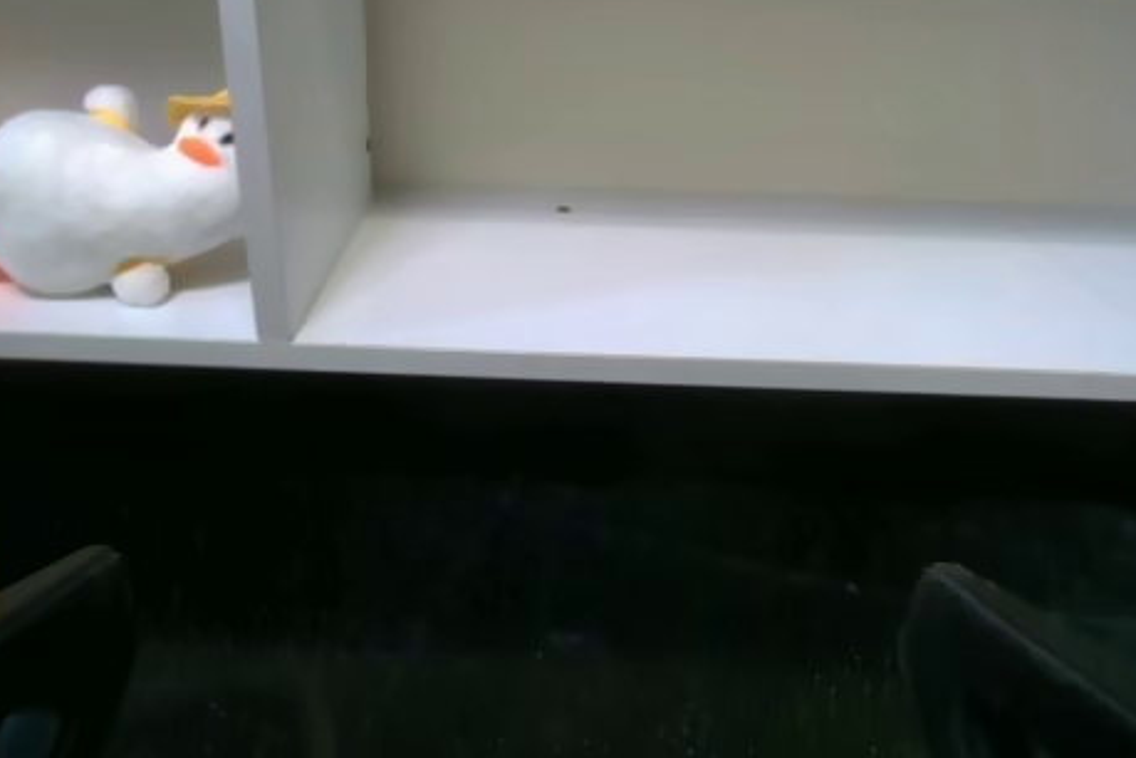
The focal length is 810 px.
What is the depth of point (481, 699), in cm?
28.1
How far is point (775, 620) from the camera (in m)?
0.317
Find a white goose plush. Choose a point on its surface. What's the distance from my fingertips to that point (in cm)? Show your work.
Where the fingertips would meet: pixel (522, 569), depth ≈ 9.9 cm
White goose plush: pixel (105, 204), depth ≈ 32.1 cm
Forward = object depth − fingertip depth = 32.1 − 9.9 = 22.2 cm
Right of the fingertips ≈ -16.5 cm
Down from the fingertips ≈ -7.7 cm
Total distance = √(forward² + right² + down²) = √(22.2² + (-16.5)² + (-7.7)²) = 28.7 cm
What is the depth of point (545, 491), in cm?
38.5
